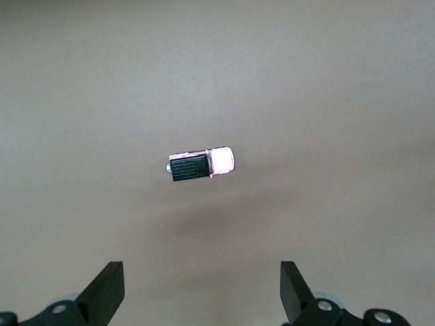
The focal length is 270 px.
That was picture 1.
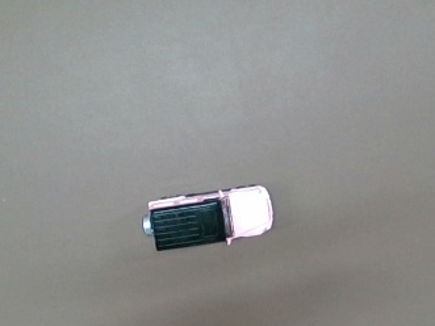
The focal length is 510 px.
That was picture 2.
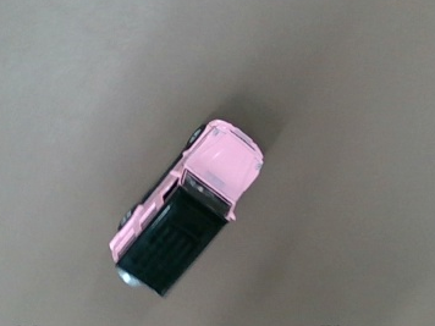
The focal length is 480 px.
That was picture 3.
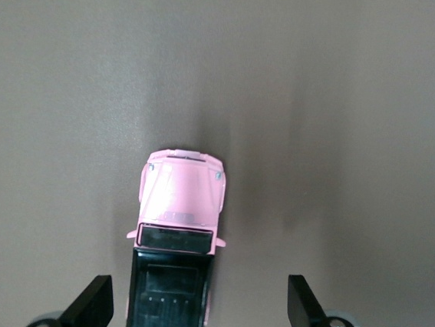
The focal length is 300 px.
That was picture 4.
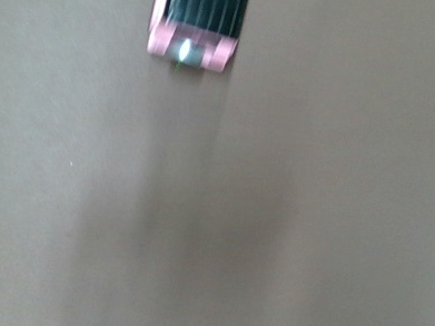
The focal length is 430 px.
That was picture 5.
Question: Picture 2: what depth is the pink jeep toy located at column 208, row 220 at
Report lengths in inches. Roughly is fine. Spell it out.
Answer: Twenty inches

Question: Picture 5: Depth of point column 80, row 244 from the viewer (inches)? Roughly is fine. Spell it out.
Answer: Eleven inches

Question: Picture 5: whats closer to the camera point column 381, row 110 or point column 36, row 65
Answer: Point column 36, row 65

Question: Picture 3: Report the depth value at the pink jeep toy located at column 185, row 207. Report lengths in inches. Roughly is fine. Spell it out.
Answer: Twelve inches

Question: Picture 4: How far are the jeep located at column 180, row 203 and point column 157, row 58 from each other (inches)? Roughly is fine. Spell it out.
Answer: Four inches

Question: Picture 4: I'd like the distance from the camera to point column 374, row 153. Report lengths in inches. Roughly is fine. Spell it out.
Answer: Eight inches

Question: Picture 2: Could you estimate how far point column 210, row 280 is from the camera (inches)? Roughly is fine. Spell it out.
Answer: Twenty-two inches

